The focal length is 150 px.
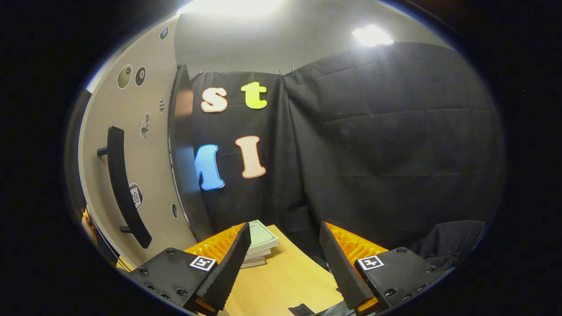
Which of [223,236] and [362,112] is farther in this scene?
[362,112]

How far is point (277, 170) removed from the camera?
38.77 inches

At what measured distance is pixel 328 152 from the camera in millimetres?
795

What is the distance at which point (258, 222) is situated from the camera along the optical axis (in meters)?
0.710

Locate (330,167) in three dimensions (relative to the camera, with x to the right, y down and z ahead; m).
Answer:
(0.278, 0.057, 0.785)

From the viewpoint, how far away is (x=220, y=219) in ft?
2.552

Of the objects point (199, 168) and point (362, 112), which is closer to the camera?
point (362, 112)

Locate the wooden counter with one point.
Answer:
[284, 280]

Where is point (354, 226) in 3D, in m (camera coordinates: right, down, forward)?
(0.412, 0.438, 0.665)

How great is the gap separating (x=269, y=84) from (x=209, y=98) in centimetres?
48.9

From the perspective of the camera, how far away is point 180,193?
338 mm

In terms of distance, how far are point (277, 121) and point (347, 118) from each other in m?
0.503

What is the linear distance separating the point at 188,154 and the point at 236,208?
517 mm

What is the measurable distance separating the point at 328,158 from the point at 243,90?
800mm

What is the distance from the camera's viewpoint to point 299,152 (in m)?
0.927

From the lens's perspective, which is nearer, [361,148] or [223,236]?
[223,236]

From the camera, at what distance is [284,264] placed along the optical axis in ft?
1.581

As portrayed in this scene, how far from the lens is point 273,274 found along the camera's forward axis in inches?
16.21
